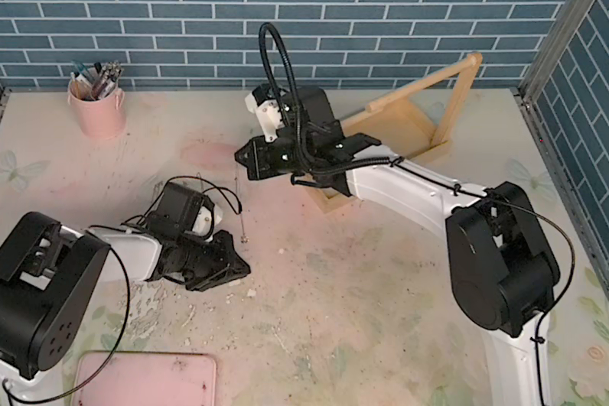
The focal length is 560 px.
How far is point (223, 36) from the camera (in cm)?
115.8
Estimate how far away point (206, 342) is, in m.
0.88
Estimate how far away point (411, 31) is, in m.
1.15
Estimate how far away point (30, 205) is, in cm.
105.9
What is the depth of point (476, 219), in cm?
55.7
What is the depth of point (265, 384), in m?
0.85
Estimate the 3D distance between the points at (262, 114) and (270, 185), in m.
0.22
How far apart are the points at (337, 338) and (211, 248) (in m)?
0.25
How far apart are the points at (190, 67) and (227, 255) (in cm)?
50.5
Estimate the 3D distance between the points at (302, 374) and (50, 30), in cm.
81.0
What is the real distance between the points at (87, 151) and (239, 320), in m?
0.46
